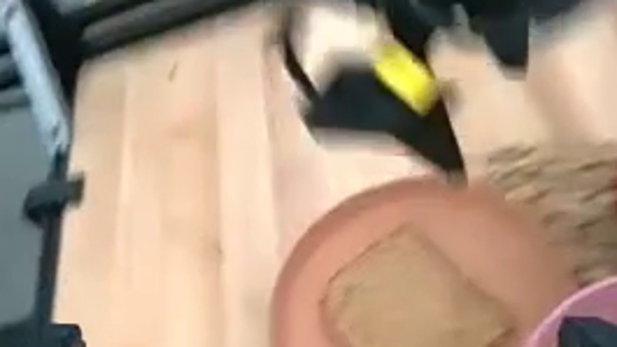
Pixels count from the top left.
point 10,180 z-depth - 204.7 centimetres.
depth at point 182,224 - 60.2 centimetres.
point 406,336 distance to camera - 46.2 centimetres.
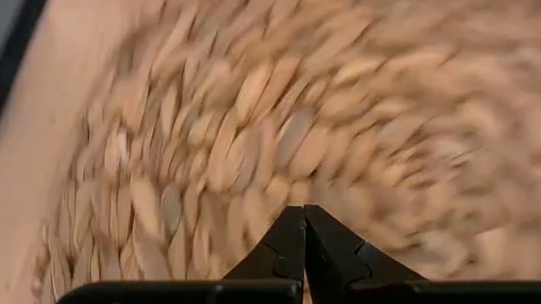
point 394,3 z-depth - 14.1 centimetres.
depth at point 173,278 - 13.7 centimetres.
point 79,237 distance to camera - 14.8 centimetres.
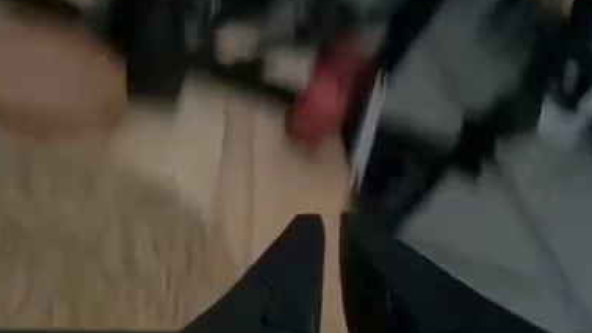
point 13,230 z-depth - 39.8 centimetres.
depth at point 126,127 - 54.7 centimetres.
point 165,327 distance to camera - 40.1 centimetres.
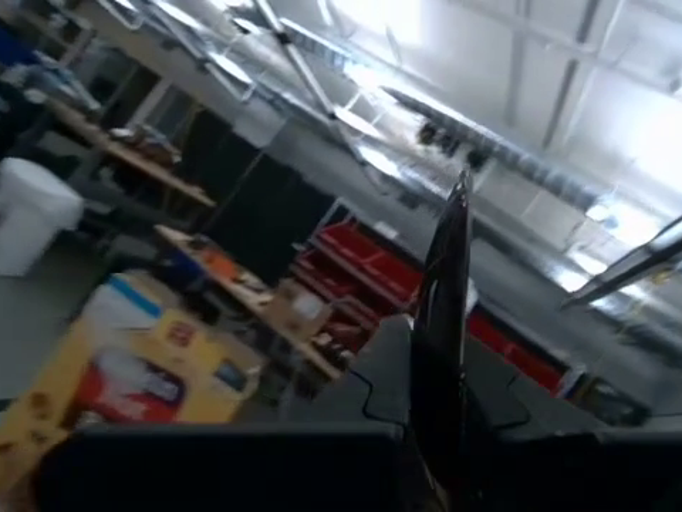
point 272,178 z-depth - 456.3 centimetres.
depth at point 155,192 - 398.6 centimetres.
point 159,118 distance to camera - 468.2 centimetres.
